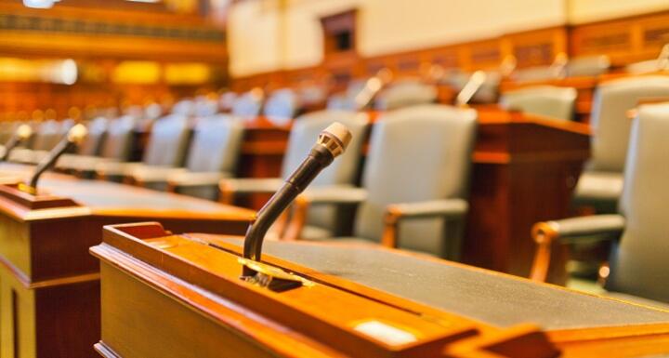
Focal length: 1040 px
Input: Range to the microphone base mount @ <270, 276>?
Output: 1.36 m.
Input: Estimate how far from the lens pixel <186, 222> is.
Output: 1.93 m.
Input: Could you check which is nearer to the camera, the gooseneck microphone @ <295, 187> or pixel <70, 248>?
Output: The gooseneck microphone @ <295, 187>.
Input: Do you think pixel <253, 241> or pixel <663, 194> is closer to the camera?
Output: Pixel <253, 241>.
